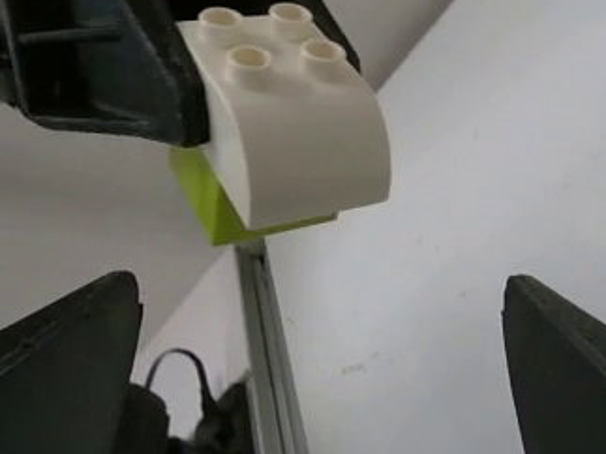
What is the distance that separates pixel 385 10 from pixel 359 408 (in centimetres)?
37.7

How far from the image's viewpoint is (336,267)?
0.638m

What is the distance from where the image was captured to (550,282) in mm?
433

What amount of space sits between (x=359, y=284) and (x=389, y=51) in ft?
0.830

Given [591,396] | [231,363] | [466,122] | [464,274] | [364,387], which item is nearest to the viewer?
[591,396]

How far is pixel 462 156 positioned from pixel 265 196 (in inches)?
17.48

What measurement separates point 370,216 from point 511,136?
153mm

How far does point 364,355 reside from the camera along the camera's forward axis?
1.813ft

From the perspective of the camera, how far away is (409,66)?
2.265 feet

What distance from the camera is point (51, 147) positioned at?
72.4 centimetres

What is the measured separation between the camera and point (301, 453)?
0.561 metres

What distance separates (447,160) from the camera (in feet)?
1.889

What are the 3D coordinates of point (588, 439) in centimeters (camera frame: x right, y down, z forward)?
(3.7, 2.8, 9.5)

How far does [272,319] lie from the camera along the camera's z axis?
0.689 meters

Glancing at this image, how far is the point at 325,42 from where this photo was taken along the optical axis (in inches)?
5.96

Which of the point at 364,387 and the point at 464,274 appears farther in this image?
the point at 364,387

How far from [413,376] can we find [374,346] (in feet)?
0.181

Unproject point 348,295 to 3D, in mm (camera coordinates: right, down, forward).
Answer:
(38, 56, 606)

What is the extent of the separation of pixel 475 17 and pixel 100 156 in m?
0.384

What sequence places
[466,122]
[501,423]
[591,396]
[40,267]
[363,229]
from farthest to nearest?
1. [40,267]
2. [363,229]
3. [466,122]
4. [501,423]
5. [591,396]

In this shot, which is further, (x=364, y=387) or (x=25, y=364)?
(x=364, y=387)

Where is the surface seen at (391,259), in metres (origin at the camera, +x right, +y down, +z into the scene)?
(0.070, 0.025, 0.579)

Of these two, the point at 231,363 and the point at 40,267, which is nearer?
the point at 231,363
